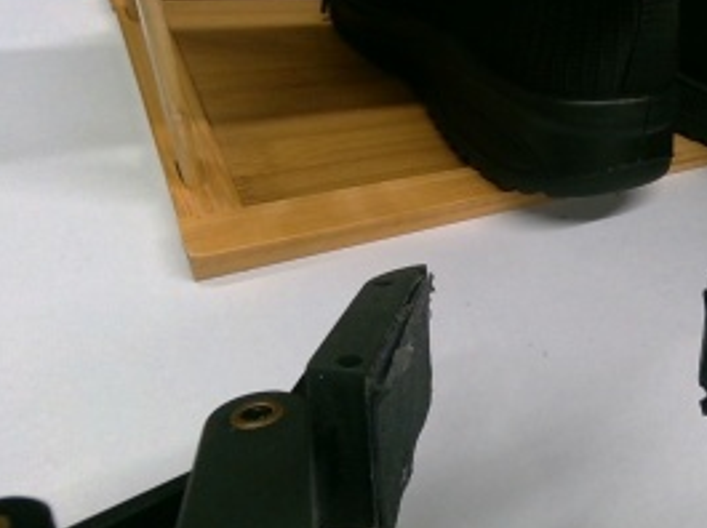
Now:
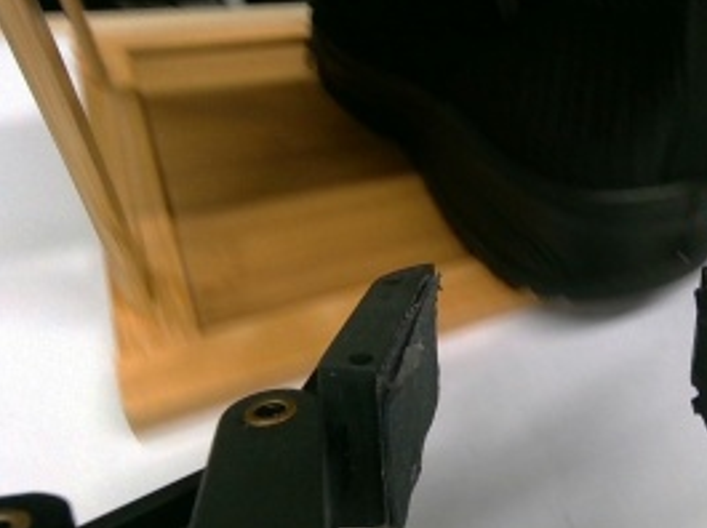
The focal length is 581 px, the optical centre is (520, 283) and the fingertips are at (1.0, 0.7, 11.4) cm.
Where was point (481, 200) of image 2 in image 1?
[475, 113]
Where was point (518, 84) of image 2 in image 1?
[509, 12]
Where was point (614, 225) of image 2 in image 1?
[585, 129]
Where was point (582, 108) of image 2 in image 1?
[560, 29]
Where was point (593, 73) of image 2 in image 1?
[569, 1]
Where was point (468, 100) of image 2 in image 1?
[467, 29]
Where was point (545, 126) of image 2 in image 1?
[529, 46]
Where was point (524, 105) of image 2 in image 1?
[513, 29]
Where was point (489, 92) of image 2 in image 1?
[485, 20]
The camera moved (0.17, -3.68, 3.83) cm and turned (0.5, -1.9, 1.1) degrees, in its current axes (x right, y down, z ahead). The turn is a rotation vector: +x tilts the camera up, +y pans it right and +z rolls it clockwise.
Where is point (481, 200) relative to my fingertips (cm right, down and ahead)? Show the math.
In image 1: (475, 113)
Lens distortion: small
With the camera's turn undone = (475, 113) rotated by (-0.5, 1.9, -1.1) degrees = (491, 120)
Parallax in y = 120 - 200 = -80 px
Pixels from centre = 120 - 283 = -163 px
Depth = (focal length · move down - pixels from centre · move ahead) / parallax = (581 · (-3.68) - (-163) · 3.83) / (-80) = (-2138.08 - (-624.29)) / (-80) = -1513.79 / (-80) = 18.9 cm
Right of the camera = (x - centre x) · depth / focal length = (481 - 520) · 18.9 / 581 = -1.3 cm
Down from the camera = (y - centre y) · depth / focal length = (200 - 283) · 18.9 / 581 = -2.7 cm
Offset = (right, down, depth) - fingertips = (-1.3, -2.7, 18.9) - (1.0, 0.7, 11.4) = (-2.3, -3.4, 7.5) cm
Would closing now pinch that exact spot? no
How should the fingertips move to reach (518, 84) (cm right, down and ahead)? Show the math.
In image 1: (509, 12)
Lens distortion: small
With the camera's turn undone = (509, 12) rotated by (-0.5, 1.9, -1.1) degrees = (523, 18)
Parallax in y = 18 - 84 = -66 px
Pixels from centre = 18 - 283 = -265 px
Depth = (focal length · move down - pixels from centre · move ahead) / parallax = (581 · (-3.68) - (-265) · 3.83) / (-66) = (-2138.08 - (-1014.95)) / (-66) = -1123.13 / (-66) = 17.0 cm
Right of the camera = (x - centre x) · depth / focal length = (518 - 520) · 17.0 / 581 = -0.1 cm
Down from the camera = (y - centre y) · depth / focal length = (84 - 283) · 17.0 / 581 = -5.8 cm
Offset = (right, down, depth) - fingertips = (-0.1, -5.8, 17.0) - (1.0, 0.7, 11.4) = (-1.1, -6.5, 5.6) cm
Would closing now pinch that exact spot? no
